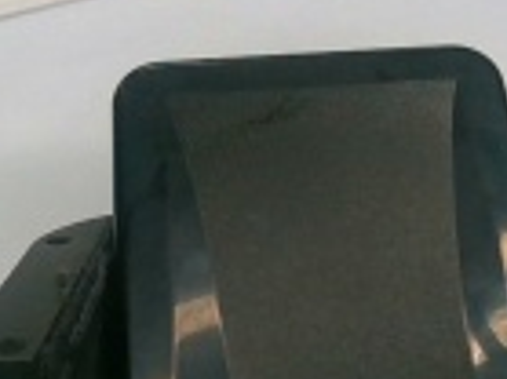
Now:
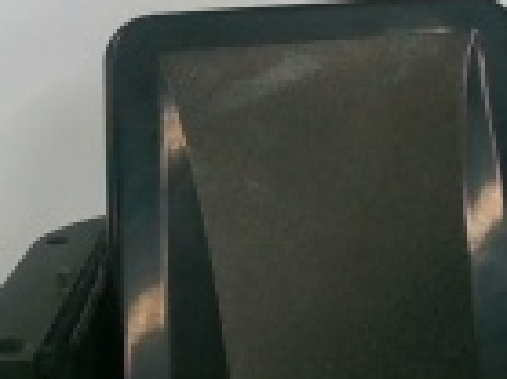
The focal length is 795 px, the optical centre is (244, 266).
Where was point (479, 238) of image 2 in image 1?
moved
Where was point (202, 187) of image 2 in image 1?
moved
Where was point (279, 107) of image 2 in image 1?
moved
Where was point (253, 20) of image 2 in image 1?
moved
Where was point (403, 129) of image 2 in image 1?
moved
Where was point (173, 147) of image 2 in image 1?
moved
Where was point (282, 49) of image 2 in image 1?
moved
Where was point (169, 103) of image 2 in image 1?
moved
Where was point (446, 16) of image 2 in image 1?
moved
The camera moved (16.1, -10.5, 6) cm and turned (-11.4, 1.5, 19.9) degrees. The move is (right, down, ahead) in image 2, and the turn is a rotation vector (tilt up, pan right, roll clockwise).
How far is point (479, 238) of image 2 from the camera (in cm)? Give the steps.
In image 1: it moved, so can't triangulate
Depth by eye ≈ 8.3 cm
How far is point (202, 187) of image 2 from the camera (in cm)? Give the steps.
In image 1: it moved, so can't triangulate
Depth by eye ≈ 8.5 cm
